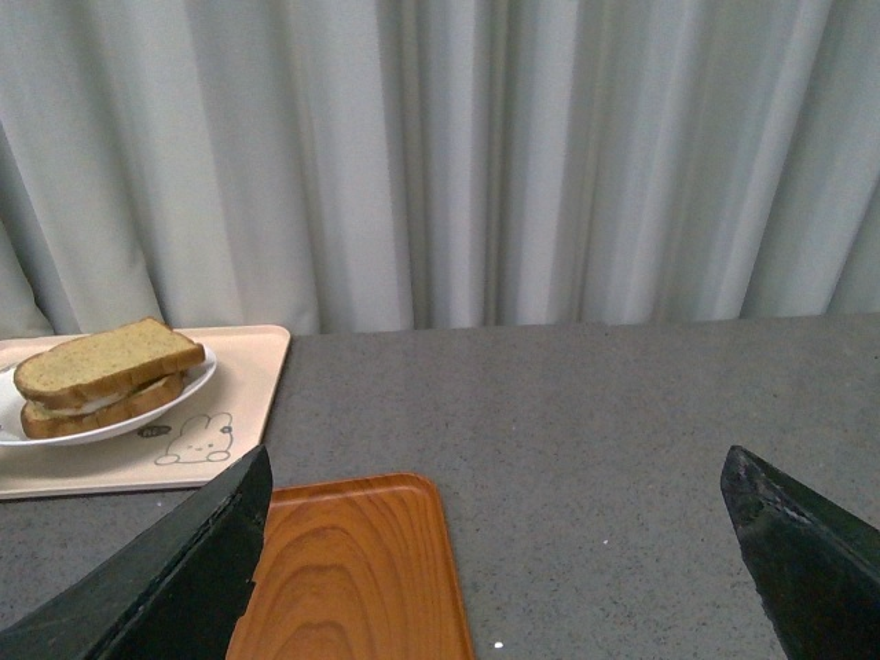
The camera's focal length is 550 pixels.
the orange tray located at (351, 564) approach depth from the fingertips ... 19.0 centimeters.
lateral and vertical end effector move to the orange tray located at (351, 564) ... Left 7.5 centimeters / down 28.0 centimeters.
